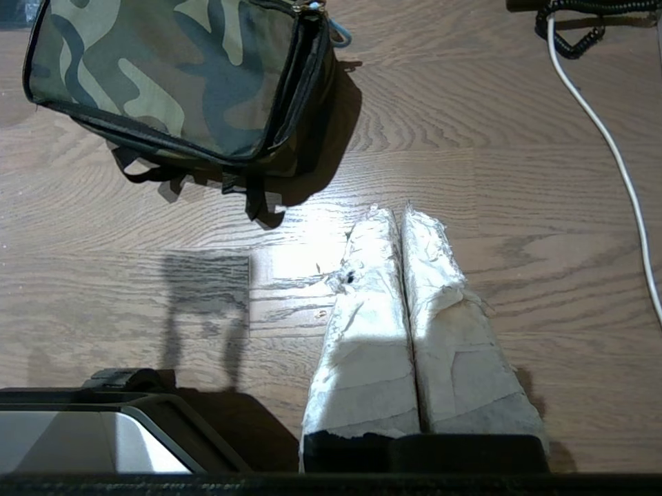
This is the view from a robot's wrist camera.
How far into the scene is the point at (15, 401), counting from the camera, in cm?
Answer:
39.9
Report the depth value at the point at (496, 262). Use cm.
Answer:
59.8
Tell me the distance from the camera to the point at (298, 46). Use cm.
Answer:
50.4
Of the point at (647, 412) and the point at (16, 218), which sits deeper in the scene?
Answer:
point at (16, 218)
